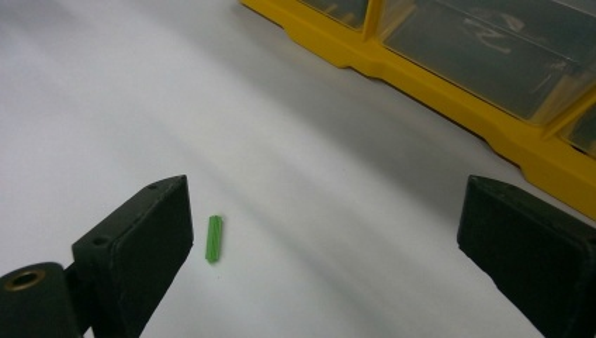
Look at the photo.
quick q: point [27, 37] under 12 centimetres from the cam? Return a boolean.
Answer:
false
How far away from the viewer does point [356, 217] sit? A rough figure will do.
Answer:
~17 centimetres
What's the camera's distance to point [555, 195]? A rough figure will do.
Answer:
~17 centimetres
depth of point [342, 126] relative to point [498, 216], how much more
A rough figure will do.
Answer:
~12 centimetres
Tell me if point [122, 197] is nearer to the camera than 8.5 centimetres. Return a boolean.
Answer:
false
What distance is point [572, 178] from the camera at? A rough figure will do.
Answer:
~16 centimetres
How much is the distance from point [27, 37] to point [122, 197]? A rough figure will do.
Answer:
~19 centimetres
